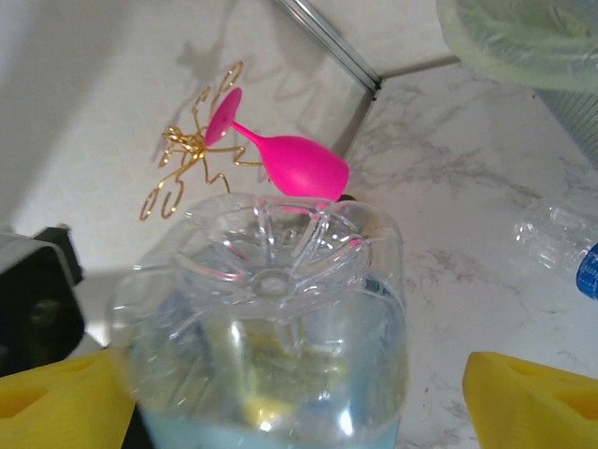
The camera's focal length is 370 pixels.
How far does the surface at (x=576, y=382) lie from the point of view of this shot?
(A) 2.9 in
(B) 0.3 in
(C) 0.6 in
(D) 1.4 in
(A)
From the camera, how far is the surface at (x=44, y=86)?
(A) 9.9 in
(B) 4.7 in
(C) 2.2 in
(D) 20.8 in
(D)
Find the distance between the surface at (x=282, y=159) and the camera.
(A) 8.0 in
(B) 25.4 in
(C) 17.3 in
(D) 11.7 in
(C)
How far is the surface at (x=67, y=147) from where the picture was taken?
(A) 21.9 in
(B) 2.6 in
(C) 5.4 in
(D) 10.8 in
(A)
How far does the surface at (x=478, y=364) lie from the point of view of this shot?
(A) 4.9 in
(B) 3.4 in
(B)
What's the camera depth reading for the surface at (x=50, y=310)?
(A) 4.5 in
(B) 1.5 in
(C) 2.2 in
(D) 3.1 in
(A)
